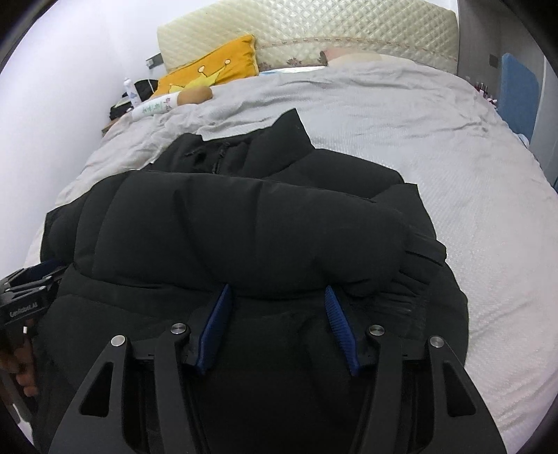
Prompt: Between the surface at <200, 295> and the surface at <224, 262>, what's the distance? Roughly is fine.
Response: 3 cm

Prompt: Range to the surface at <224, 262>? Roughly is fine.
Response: Approximately 11 cm.

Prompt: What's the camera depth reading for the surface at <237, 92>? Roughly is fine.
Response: Somewhere near 58 cm.

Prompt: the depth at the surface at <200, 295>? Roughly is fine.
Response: I'd say 12 cm.

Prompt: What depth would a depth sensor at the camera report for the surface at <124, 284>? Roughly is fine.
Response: The depth is 12 cm.

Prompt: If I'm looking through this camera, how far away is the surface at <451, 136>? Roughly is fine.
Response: Close to 33 cm.

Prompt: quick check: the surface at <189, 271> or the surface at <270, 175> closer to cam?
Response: The surface at <189, 271> is nearer the lens.

